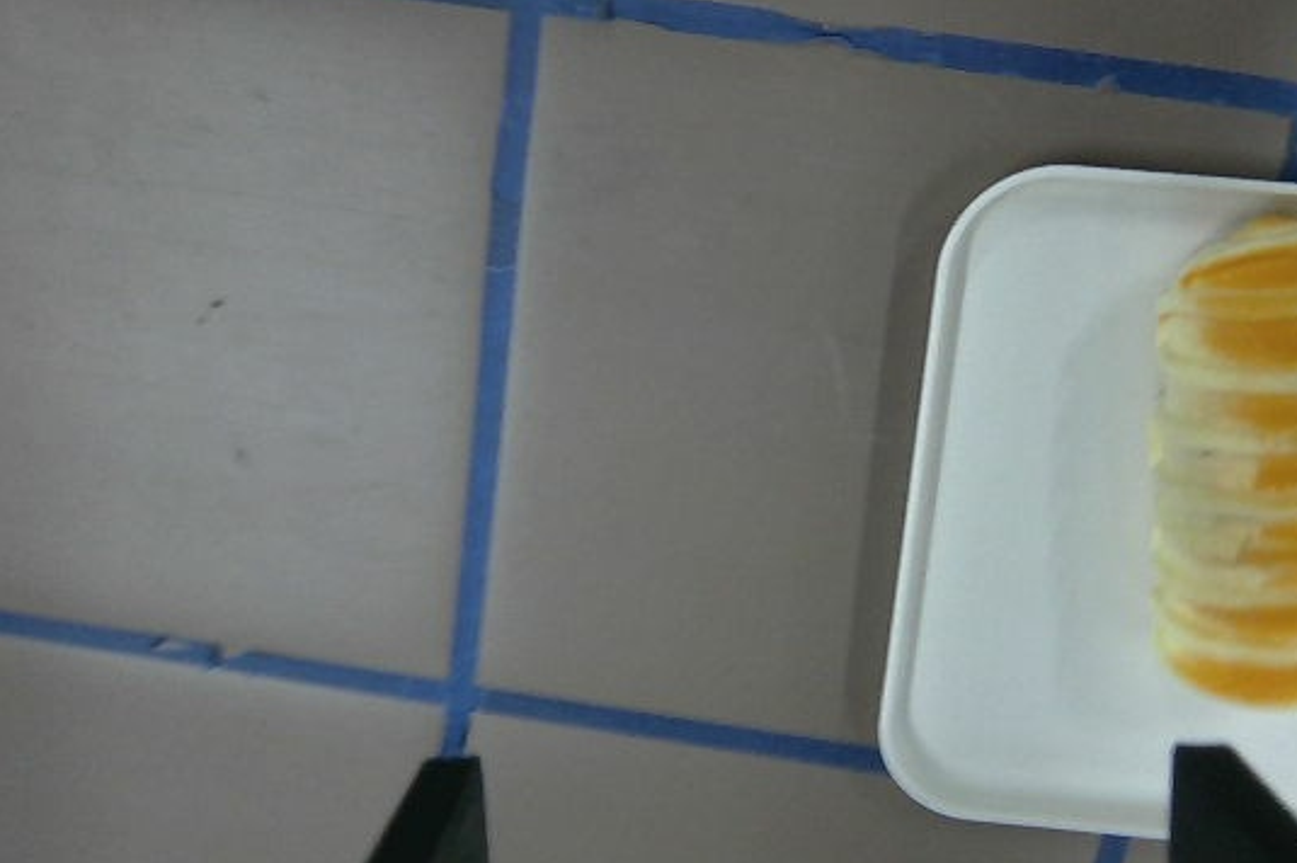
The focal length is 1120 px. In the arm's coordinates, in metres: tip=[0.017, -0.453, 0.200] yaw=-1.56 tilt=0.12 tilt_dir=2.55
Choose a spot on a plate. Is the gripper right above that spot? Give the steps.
Plate: at (1036, 711)
Going straight down, the gripper lands at: (821, 420)
Gap right in the picture: about 0.074 m
Gap up in the picture: about -0.105 m
Picture right, in the arm's axes = (cos(yaw), sin(yaw)) = (cos(-1.56), sin(-1.56)) = (0.011, -1.000)
Picture up, in the arm's axes = (-sin(yaw), cos(yaw)) = (1.000, 0.011)
Move = gap right * picture right + gap up * picture up = 0.074 * (0.011, -1.000) + (-0.105) * (1.000, 0.011) = (-0.104, -0.075) m
Goal = tip + move = (0.017, -0.453) + (-0.104, -0.075) = (-0.087, -0.528) m
Distance to move = sqrt((-0.104)^2 + (-0.075)^2) = 0.128 m
Lined up (within 0.02 m)? 0.128 >= 0.02, so no
